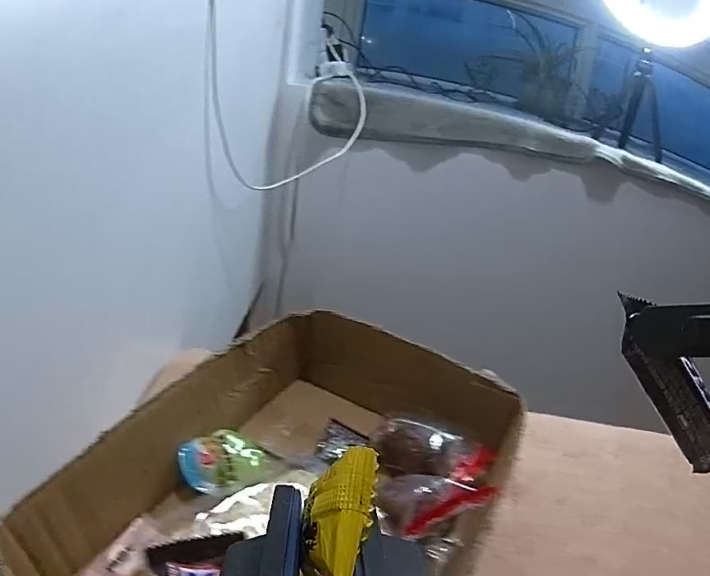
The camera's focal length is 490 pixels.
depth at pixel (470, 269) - 76.8 cm
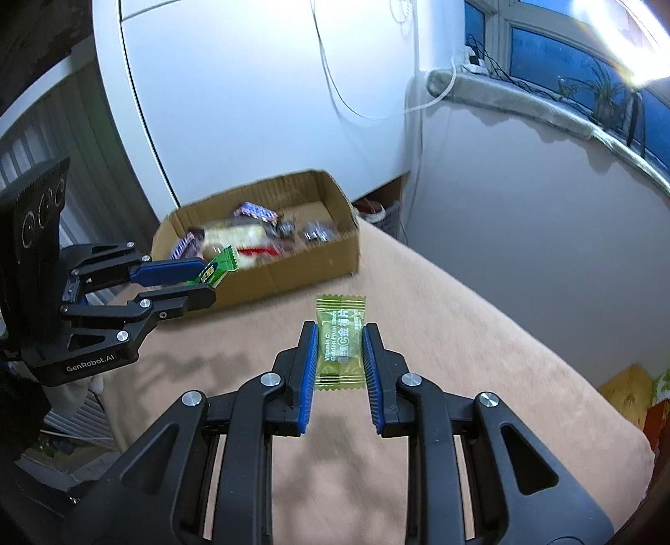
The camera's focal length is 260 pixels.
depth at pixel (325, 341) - 11.6 cm
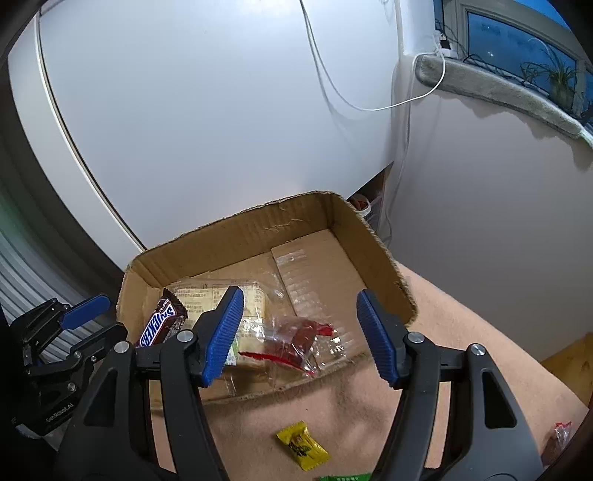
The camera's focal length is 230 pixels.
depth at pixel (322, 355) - 18.4 cm
